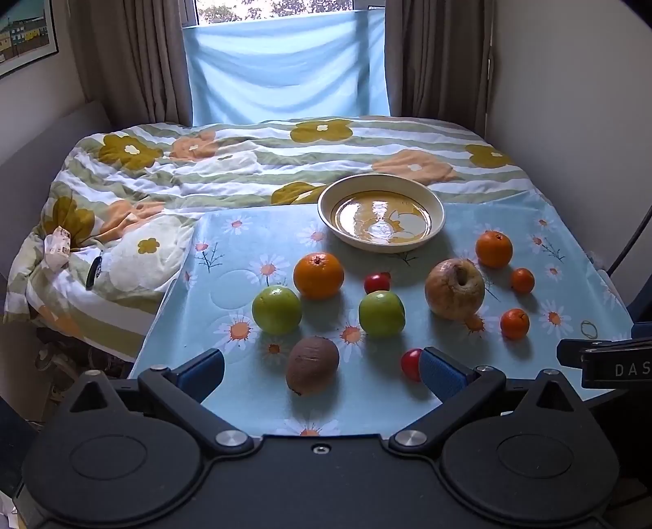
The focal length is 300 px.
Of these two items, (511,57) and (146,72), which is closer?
(511,57)

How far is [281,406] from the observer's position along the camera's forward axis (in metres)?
0.293

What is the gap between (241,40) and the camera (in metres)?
1.218

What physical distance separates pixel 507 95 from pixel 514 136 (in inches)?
8.56

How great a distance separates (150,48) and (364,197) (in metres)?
1.520

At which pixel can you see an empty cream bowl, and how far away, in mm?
(326,200), 487 mm

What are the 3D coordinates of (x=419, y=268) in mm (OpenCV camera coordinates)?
(138, -19, 409)

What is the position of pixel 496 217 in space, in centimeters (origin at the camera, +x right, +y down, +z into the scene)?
(32.3, -12.0, 48.5)

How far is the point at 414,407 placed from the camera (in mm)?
281

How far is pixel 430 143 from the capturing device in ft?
3.649

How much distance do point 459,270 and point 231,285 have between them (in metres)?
0.297

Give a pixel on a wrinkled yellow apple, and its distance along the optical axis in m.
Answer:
(454, 289), 0.310 m

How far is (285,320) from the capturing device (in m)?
0.328

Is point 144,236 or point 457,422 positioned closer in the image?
point 457,422

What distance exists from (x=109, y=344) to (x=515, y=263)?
981 mm

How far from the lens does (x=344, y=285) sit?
0.398m

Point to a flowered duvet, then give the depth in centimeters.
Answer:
(163,171), 106.4 centimeters

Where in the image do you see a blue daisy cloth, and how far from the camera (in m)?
[228,261], 0.445 m

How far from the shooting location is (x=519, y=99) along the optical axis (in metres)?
0.976

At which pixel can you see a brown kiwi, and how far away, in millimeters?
(312,365), 287 millimeters

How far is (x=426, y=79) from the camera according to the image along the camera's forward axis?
1261 millimetres

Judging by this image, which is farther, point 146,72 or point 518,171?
point 146,72
